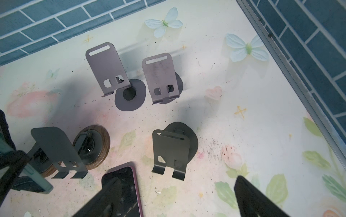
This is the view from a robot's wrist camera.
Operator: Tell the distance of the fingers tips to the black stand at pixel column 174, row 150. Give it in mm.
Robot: 100 millimetres
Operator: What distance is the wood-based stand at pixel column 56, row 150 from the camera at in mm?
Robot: 221 millimetres
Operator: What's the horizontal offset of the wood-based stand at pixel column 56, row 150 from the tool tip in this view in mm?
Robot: left 215 millimetres
